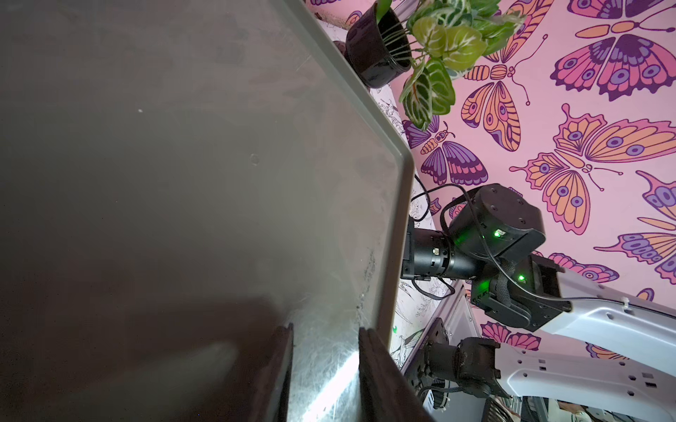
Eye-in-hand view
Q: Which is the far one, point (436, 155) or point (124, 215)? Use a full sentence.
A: From the camera's viewpoint, the farther of point (436, 155) and point (124, 215) is point (436, 155).
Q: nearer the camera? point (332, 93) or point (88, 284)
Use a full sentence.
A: From the camera's viewpoint, the closer of point (332, 93) and point (88, 284) is point (88, 284).
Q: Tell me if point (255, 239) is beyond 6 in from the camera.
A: No
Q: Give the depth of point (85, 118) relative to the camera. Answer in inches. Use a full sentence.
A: Point (85, 118) has a depth from the camera of 2.9 in.
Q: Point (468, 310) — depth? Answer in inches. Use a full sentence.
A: In camera coordinates, point (468, 310) has a depth of 28.9 in.
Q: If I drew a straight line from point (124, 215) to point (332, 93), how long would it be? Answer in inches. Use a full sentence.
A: As the crow flies, point (124, 215) to point (332, 93) is 5.1 in.
